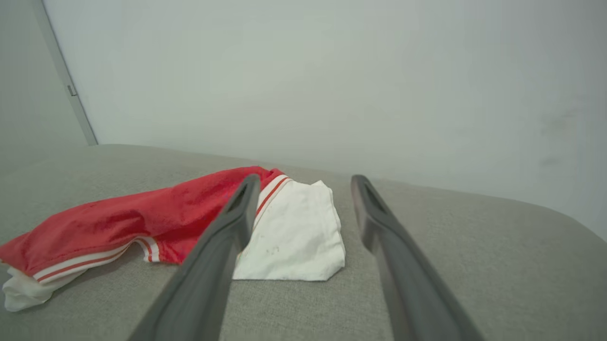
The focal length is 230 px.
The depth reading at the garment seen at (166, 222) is 25.4 centimeters.
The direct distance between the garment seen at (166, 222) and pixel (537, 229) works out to 50.3 centimeters.
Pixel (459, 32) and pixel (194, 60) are 62.5 centimeters apart.
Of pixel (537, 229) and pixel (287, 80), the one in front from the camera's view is pixel (537, 229).
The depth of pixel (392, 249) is 7.2 centimeters.
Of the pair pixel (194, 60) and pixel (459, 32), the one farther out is pixel (194, 60).
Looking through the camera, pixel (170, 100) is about 68.7 centimeters away.
